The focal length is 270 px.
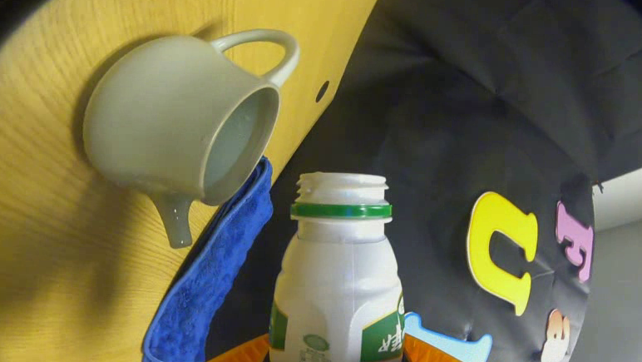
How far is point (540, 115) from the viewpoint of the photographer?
638 mm

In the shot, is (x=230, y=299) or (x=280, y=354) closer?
(x=280, y=354)

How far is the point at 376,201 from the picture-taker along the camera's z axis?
9.1cm

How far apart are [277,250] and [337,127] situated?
353 mm

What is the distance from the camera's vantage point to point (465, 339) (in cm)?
39.9

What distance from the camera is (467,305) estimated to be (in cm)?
43.9

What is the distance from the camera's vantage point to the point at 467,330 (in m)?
0.411

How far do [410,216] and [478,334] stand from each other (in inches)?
13.51

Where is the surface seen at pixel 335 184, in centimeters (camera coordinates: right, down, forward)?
(0.5, 0.1, 9.1)

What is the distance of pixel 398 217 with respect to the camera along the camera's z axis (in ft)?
1.686

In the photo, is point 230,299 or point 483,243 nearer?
point 230,299

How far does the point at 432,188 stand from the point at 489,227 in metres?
0.187

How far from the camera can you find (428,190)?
56.2 cm

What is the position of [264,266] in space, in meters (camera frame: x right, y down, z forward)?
(-0.102, 0.167, 0.436)

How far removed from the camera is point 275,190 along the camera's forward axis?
525mm

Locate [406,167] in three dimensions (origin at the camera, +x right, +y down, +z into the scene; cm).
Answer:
(20.0, -4.0, 60.7)

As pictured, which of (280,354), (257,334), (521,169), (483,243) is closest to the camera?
(280,354)

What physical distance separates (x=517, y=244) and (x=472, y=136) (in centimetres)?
35.5

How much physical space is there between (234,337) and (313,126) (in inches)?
20.87

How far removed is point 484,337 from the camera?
408mm

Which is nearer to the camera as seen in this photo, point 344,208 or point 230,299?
point 344,208

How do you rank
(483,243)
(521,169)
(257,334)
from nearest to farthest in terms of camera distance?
(257,334) < (483,243) < (521,169)

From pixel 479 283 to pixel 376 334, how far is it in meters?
0.547
